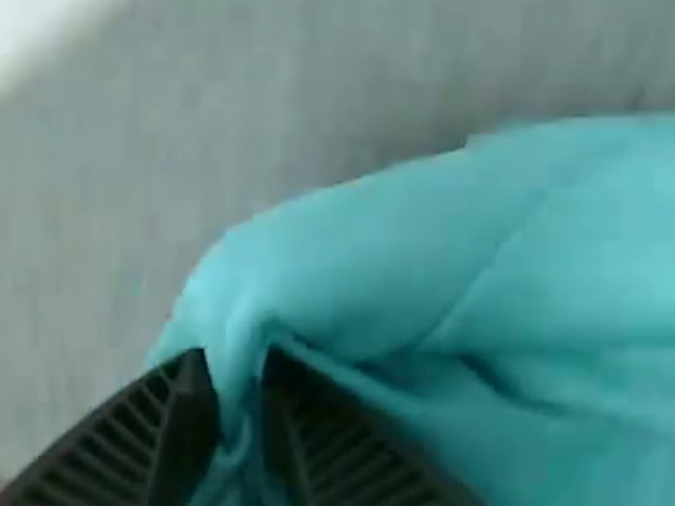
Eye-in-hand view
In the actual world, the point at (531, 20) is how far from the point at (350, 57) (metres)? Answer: About 0.090m.
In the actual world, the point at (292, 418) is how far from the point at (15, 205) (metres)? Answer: About 0.326m.
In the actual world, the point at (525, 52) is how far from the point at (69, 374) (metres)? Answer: About 0.268m.
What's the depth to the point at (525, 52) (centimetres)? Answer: Its depth is about 37.5cm.
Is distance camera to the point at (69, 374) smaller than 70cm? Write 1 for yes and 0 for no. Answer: 1
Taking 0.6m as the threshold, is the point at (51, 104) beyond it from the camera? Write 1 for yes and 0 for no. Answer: 0
